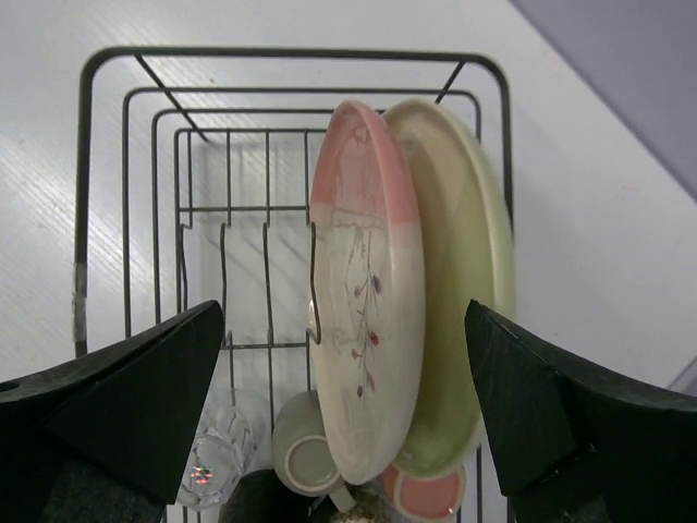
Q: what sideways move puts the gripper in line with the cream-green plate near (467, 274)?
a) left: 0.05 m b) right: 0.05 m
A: b
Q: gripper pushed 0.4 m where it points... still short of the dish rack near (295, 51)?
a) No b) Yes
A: a
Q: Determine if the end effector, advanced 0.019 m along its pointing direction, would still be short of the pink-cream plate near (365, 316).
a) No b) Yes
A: b
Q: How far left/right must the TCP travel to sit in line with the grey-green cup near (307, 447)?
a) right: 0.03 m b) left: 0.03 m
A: b
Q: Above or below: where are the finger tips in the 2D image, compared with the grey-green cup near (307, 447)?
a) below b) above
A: b
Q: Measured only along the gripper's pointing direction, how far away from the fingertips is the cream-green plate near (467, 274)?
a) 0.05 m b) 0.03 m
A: b
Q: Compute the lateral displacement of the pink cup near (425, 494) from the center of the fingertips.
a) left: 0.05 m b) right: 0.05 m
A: b
